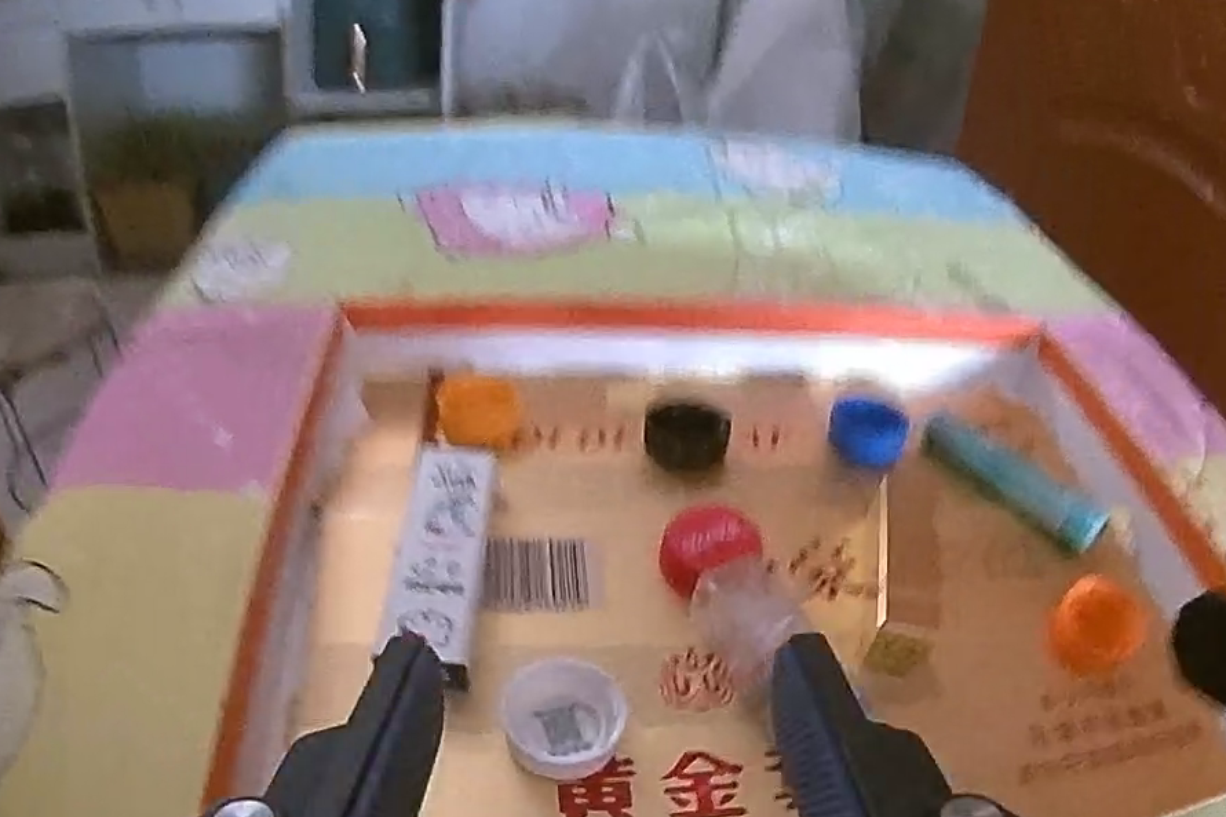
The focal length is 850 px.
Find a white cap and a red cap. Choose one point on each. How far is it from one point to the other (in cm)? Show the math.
White cap: at (564, 714), depth ≈ 20.6 cm
Red cap: at (701, 540), depth ≈ 24.1 cm
Difference across the image ≈ 5.5 cm
Depth difference = 24.1 - 20.6 = 3.5 cm
Total distance = sqrt(difference across the image^2 + depth difference^2) = sqrt(5.5^2 + 3.5^2) = 6.5 cm
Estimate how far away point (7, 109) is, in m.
1.41
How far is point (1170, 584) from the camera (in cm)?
25.0
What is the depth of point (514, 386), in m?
0.30
